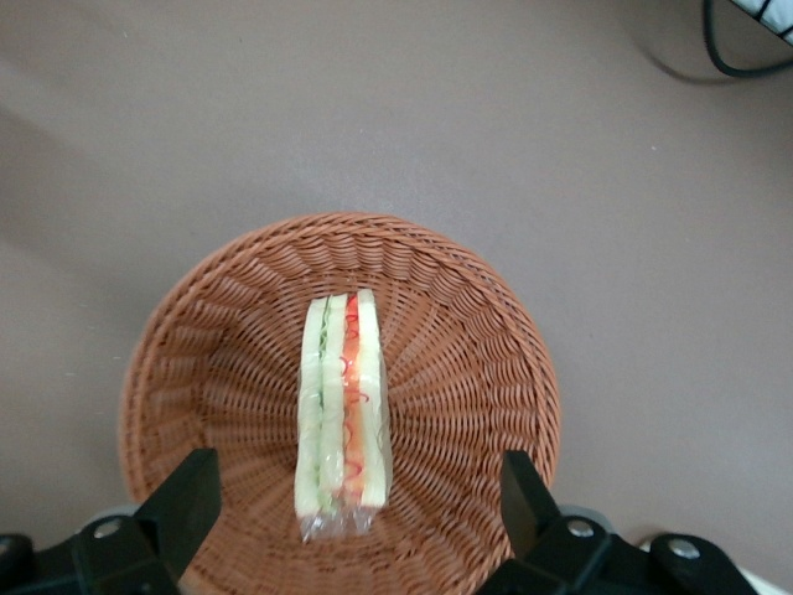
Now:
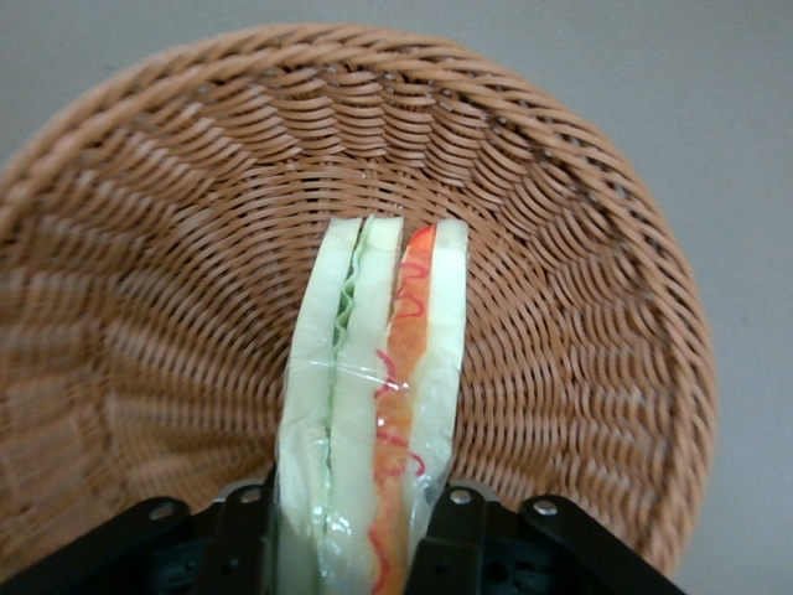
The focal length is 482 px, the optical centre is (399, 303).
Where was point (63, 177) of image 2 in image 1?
[189, 306]
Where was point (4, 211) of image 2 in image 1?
[161, 327]
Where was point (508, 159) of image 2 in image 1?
[426, 266]
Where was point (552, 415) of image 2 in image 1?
[478, 409]
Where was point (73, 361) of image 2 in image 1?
[187, 408]
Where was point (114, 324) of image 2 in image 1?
[207, 383]
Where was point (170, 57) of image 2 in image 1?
[244, 238]
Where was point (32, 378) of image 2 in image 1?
[169, 420]
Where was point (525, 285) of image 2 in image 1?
[450, 332]
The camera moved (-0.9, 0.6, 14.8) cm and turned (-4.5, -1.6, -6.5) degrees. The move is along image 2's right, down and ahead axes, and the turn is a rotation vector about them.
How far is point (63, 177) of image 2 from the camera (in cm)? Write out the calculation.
Match in image 1: (189, 306)
Lens distortion: small
With the camera's turn undone = (189, 306) rotated by (4.5, 1.6, 6.5) degrees = (207, 245)
Disparity in x = 207 − 63 = 144 px
Pixels from centre = 207 − 399 = -192 px
Depth = (focal length × move right − pixels from centre × move ahead) / disparity = (482 × (-0.9) − (-192) × 14.8) / 144 = (-433.8 − (-2841.6)) / 144 = 2407.8 / 144 = 16.7 cm
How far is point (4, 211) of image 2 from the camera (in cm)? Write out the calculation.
Match in image 1: (161, 327)
Lens distortion: small
With the camera's turn undone = (161, 327) rotated by (4.5, 1.6, 6.5) degrees = (178, 263)
Disparity in x = 178 − 4 = 174 px
Pixels from centre = 178 − 399 = -221 px
Depth = (focal length × move right − pixels from centre × move ahead) / disparity = (482 × (-0.9) − (-221) × 14.8) / 174 = (-433.8 − (-3270.8)) / 174 = 2837 / 174 = 16.3 cm
